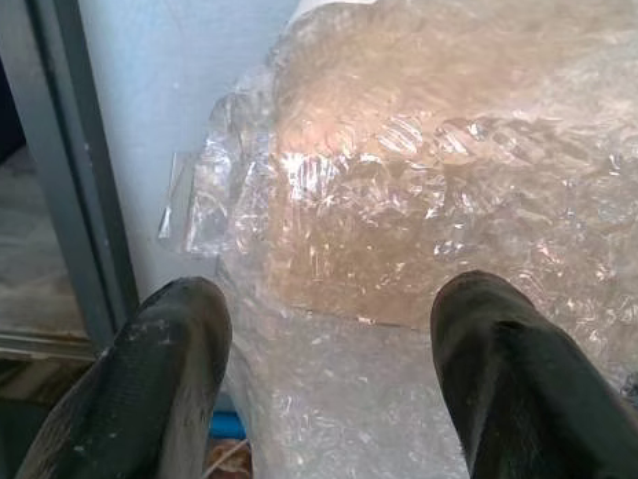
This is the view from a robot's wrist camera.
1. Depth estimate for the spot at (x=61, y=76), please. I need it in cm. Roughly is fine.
approx. 62 cm
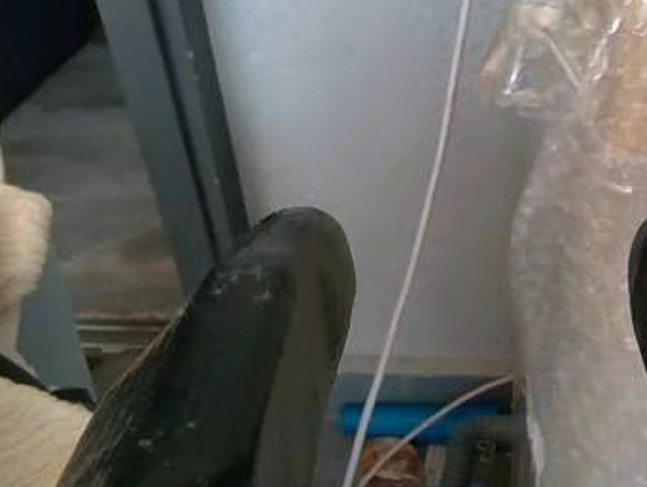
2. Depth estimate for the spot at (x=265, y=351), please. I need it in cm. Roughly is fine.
approx. 7 cm
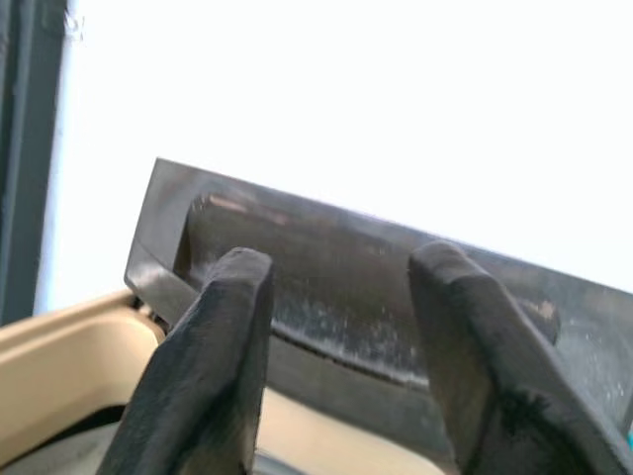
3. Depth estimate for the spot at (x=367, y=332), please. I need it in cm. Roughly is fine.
approx. 29 cm
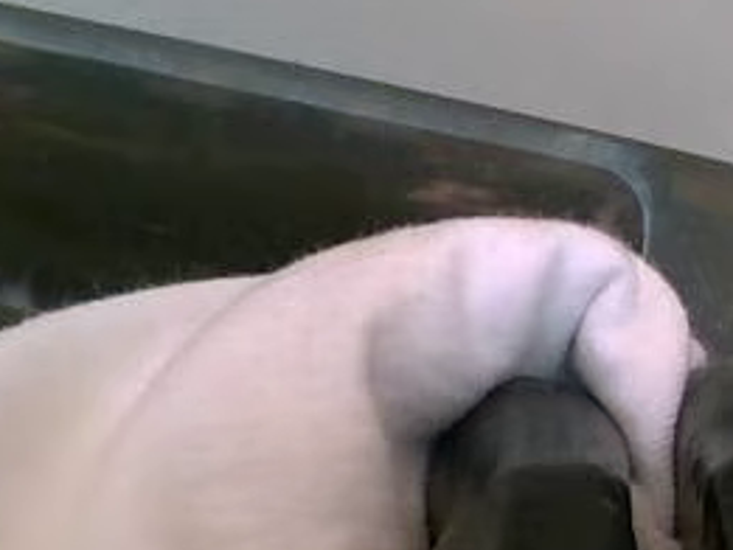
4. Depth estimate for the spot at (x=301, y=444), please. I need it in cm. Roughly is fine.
approx. 8 cm
